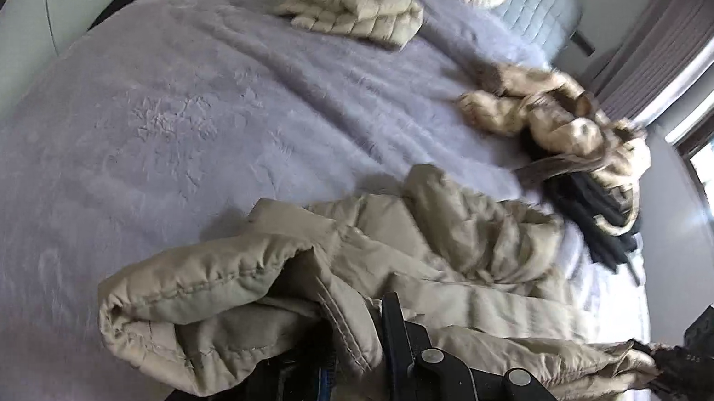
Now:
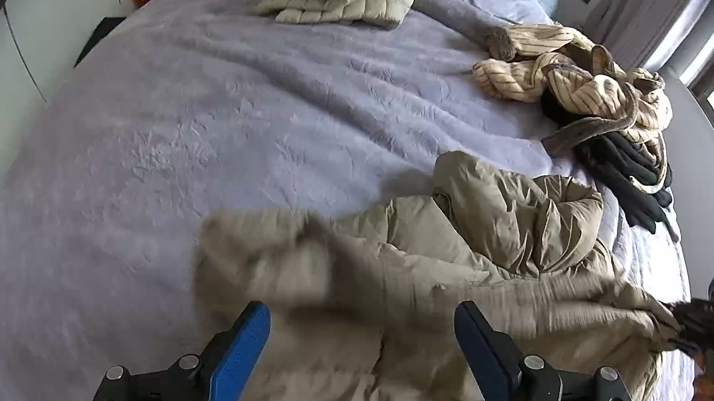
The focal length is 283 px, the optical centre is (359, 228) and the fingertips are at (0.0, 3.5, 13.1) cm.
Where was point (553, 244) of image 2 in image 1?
[507, 257]
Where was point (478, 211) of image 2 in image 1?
[439, 214]
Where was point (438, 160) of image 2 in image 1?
[411, 170]
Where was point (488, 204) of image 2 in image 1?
[449, 210]
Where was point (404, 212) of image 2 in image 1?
[373, 205]
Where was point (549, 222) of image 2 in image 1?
[503, 236]
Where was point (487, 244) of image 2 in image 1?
[444, 246]
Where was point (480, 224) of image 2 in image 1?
[438, 226]
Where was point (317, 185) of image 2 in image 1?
[301, 173]
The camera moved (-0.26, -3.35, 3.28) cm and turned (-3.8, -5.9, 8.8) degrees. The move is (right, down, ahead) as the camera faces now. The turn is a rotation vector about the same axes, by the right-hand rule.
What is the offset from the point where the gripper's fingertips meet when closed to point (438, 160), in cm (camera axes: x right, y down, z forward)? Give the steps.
In image 1: (411, 170)
Lens distortion: small
Corrected for the turn = (411, 170) rotated by (3.8, 5.9, -8.8) degrees = (431, 139)
Shift in y = 139 - 160 = -21 px
Pixels from centre = 139 - 228 = -89 px
Depth = (focal length * move down - pixels from centre * move ahead) / shift = (283 * (-3.35) - (-89) * 3.28) / (-21) = (-948.05 - (-291.92)) / (-21) = -656.13 / (-21) = 31.2 cm
Right of the camera ≈ 9.1 cm
Down from the camera ≈ -7.9 cm
From the fingertips = (right, down, depth) - fingertips = (9.1, -7.9, 31.2) - (0.0, 3.5, 13.1) = (9.1, -11.4, 18.1) cm
Between the fingers? no
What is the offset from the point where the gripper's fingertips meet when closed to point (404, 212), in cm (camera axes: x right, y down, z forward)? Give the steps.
In image 1: (373, 205)
Lens distortion: small
Corrected for the turn = (373, 205) rotated by (3.8, 5.9, -8.8) degrees = (397, 182)
Shift in y = 182 - 212 = -30 px
Pixels from centre = 182 - 228 = -46 px
Depth = (focal length * move down - pixels from centre * move ahead) / shift = (283 * (-3.35) - (-46) * 3.28) / (-30) = (-948.05 - (-150.88)) / (-30) = -797.17 / (-30) = 26.6 cm
Right of the camera = (x - centre x) * depth / focal length = (404 - 359) * 26.6 / 283 = 4.2 cm
Down from the camera = (y - centre y) * depth / focal length = (212 - 228) * 26.6 / 283 = -1.5 cm
From the fingertips = (right, down, depth) - fingertips = (4.2, -1.5, 26.6) - (0.0, 3.5, 13.1) = (4.2, -5.0, 13.5) cm
Between the fingers? no
